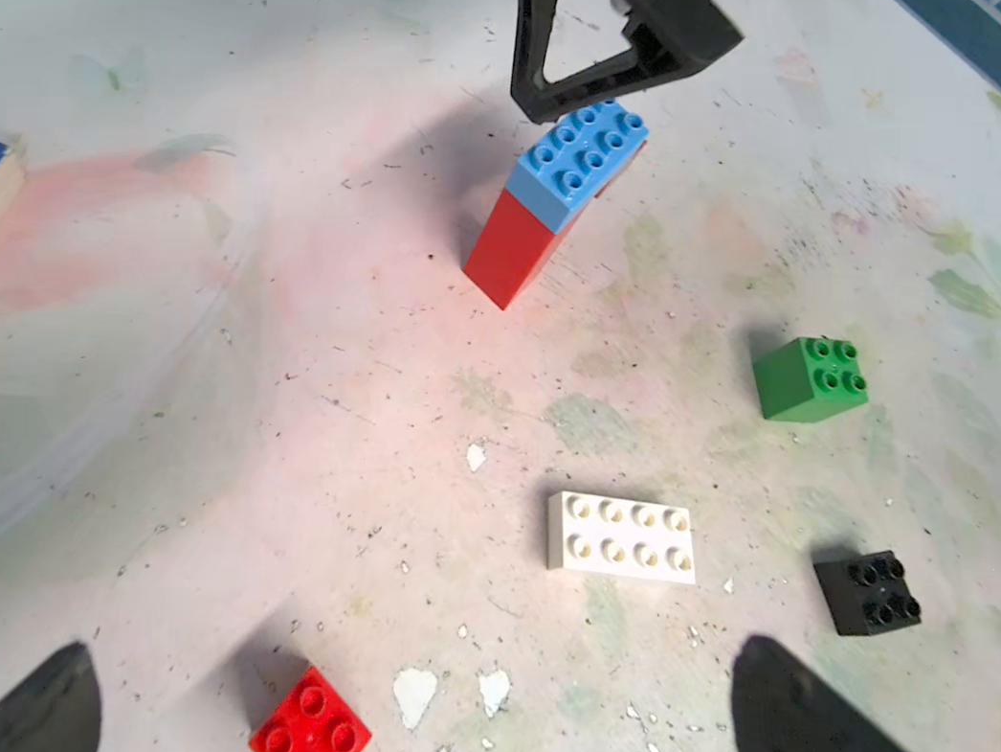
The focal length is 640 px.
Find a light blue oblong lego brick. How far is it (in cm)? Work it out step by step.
Position in the image: (579, 156)
Edge pixels: (527, 208), (624, 108)
Apparent size = √((624 - 527)² + (208 - 108)²) = 139 px
True size ≈ 6.6 cm
Depth = focal length × true size / apparent size = 640 × 6.6 / 139 = 30.4 cm
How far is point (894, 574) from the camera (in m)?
0.310
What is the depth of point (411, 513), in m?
0.300
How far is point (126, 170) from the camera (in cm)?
34.6
